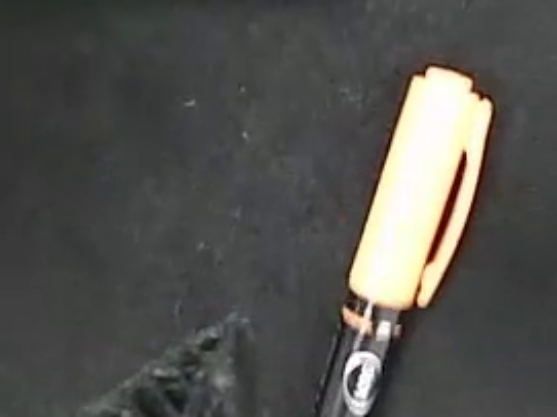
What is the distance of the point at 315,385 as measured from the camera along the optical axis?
0.180 metres

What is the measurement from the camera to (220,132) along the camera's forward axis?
17.1 centimetres

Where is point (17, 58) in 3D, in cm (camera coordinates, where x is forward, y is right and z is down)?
(17.1, -4.6, -2.7)

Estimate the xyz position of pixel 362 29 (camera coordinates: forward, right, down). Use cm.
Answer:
(16.8, 1.5, -3.2)

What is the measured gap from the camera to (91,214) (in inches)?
6.89

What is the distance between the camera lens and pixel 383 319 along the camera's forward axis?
0.166 metres

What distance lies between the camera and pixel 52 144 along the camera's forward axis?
17.3 centimetres

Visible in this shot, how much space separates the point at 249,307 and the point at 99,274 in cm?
2.9

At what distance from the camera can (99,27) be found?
0.169 meters

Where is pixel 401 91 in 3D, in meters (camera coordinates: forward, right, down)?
(0.169, 0.023, -0.021)

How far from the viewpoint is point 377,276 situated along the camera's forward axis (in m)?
0.165

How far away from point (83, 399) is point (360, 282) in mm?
60

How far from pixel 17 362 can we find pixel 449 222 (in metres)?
0.086

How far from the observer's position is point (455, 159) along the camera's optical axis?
162 millimetres

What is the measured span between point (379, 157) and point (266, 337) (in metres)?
0.041

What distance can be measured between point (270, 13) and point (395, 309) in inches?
2.28

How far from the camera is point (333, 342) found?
0.174 meters

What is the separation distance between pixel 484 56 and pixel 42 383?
0.341 ft
